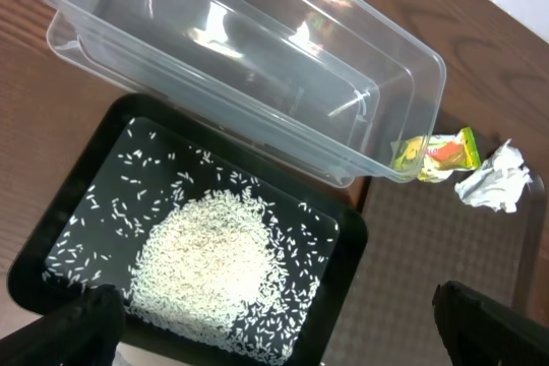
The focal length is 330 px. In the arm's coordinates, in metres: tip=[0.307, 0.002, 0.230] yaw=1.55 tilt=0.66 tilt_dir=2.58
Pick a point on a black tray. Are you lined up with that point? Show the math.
Black tray: pixel (41, 296)
Spot straight below the gripper: (183, 240)
Gap right in the picture ≈ -0.112 m
Gap up in the picture ≈ -0.042 m
Picture right, in the arm's axes = (cos(yaw), sin(yaw)) = (cos(1.55), sin(1.55)) = (0.021, 1.000)
Picture up, in the arm's axes = (-sin(yaw), cos(yaw)) = (-1.000, 0.021)
Move = gap right × picture right + gap up × picture up = -0.112 × (0.021, 1.000) + (-0.042) × (-1.000, 0.021) = (0.040, -0.113) m
Goal = tip + move = (0.307, 0.002) + (0.040, -0.113) = (0.347, -0.111) m
Length of the move = √(0.040² + (-0.113)²) = 0.120 m
Lined up (within 0.02 m)? 0.120 ≥ 0.02, so no
